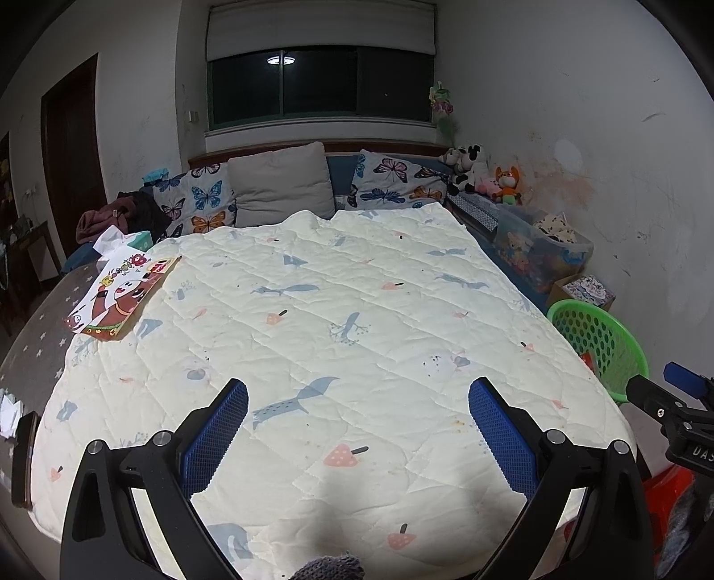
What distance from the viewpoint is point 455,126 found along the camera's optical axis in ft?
5.723

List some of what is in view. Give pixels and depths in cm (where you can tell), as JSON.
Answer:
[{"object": "dark phone", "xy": [22, 460]}, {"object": "tissue box", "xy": [141, 241], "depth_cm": 51.5}, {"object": "basket", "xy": [600, 337]}, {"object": "colourful cartoon book", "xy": [125, 297], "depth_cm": 37.7}, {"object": "cream quilt", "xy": [357, 290], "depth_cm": 40.7}]

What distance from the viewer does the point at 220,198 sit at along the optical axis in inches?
56.07

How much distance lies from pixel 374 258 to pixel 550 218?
0.948 m

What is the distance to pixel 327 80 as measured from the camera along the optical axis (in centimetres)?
181.8

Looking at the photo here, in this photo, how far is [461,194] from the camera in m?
1.538

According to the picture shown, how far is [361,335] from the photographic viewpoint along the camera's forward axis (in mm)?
331

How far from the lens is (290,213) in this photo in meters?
1.485

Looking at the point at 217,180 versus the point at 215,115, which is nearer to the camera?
the point at 217,180

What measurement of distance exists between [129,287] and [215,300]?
0.720ft

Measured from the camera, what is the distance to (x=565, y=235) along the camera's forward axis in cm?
85.9

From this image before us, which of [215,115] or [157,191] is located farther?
[215,115]

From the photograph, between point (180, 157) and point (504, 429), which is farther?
point (180, 157)

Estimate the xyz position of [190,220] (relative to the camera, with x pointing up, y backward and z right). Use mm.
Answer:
(496, -1367, -984)

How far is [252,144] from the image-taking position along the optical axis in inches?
76.03

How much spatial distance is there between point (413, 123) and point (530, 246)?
1757 millimetres

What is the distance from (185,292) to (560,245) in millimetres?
1148

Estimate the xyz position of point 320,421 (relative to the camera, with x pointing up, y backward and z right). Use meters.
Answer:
(-0.110, -0.237, -0.034)
